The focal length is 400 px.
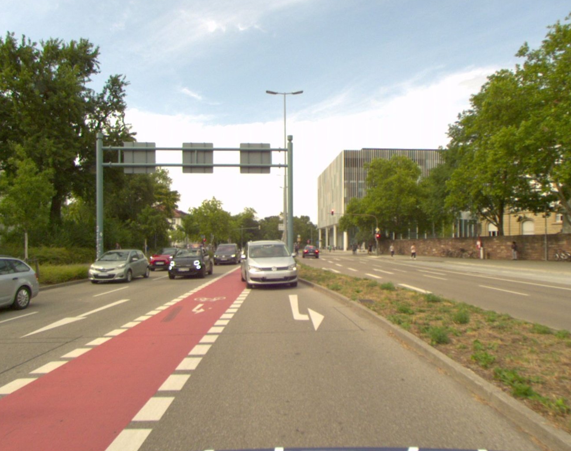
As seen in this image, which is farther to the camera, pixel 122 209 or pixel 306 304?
pixel 122 209

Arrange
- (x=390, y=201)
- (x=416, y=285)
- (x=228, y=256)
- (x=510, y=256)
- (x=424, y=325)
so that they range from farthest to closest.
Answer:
(x=390, y=201) > (x=510, y=256) > (x=228, y=256) > (x=416, y=285) > (x=424, y=325)

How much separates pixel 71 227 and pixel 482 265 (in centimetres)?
3345

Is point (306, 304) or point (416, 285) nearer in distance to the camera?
point (306, 304)

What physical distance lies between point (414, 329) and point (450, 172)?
114 ft

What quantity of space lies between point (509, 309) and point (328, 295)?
185 inches

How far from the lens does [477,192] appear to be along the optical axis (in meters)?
38.6

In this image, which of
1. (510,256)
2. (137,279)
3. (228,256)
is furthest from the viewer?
(510,256)

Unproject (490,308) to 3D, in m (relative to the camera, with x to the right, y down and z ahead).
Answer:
(5.14, 2.11, 9.97)

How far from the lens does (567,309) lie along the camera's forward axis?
10.1 metres

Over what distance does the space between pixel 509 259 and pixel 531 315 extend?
31.0 m

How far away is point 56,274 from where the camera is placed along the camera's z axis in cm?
1672

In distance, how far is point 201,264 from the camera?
18839 millimetres

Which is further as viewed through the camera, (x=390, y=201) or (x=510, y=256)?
(x=390, y=201)

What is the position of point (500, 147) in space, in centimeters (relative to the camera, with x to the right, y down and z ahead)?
(1394, -503, 2649)

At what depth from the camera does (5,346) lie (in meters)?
6.87

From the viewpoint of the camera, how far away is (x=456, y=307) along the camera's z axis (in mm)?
8910

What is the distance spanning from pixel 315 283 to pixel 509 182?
25.5 m

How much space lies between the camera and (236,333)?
7453 millimetres

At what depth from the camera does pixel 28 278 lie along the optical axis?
10.7 m

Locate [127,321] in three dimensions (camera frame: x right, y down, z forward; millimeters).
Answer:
(-3668, 2227, 9010)

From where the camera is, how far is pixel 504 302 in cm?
1124

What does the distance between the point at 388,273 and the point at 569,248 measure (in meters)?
17.6
